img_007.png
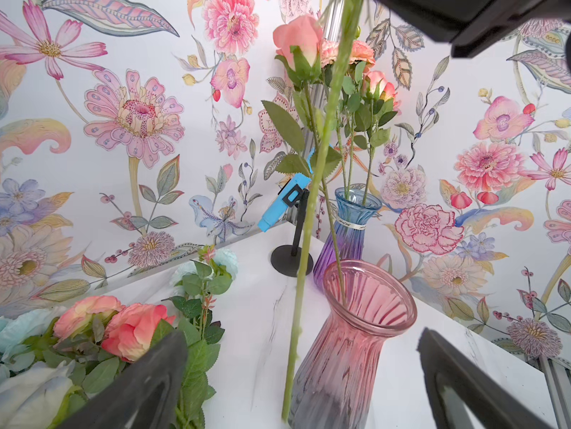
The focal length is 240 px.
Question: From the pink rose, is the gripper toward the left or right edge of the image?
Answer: right

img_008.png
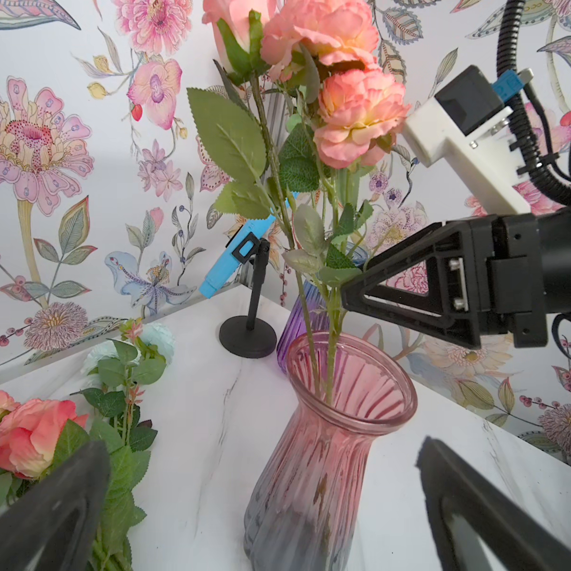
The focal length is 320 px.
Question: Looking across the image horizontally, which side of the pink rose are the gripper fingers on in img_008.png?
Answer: right

